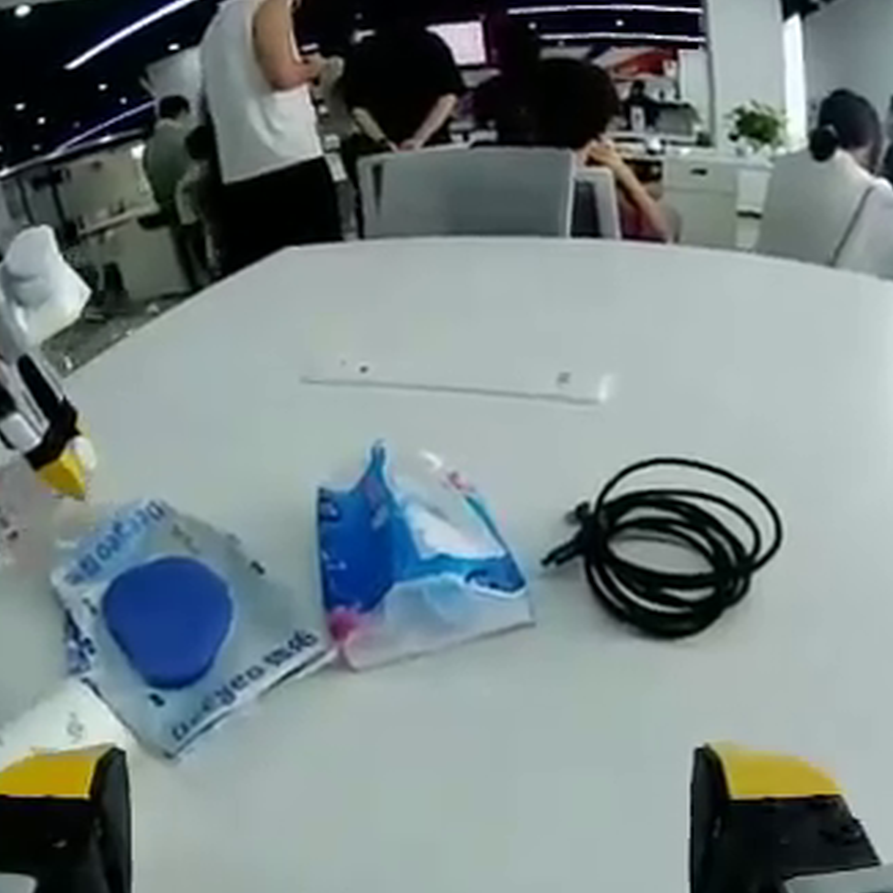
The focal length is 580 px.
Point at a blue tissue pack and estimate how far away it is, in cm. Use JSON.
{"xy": [417, 568], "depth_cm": 28.3}
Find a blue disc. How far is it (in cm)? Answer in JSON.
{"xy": [168, 609], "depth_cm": 34.4}
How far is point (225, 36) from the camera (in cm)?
124.1
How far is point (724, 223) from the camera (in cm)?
225.2
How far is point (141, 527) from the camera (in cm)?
41.5
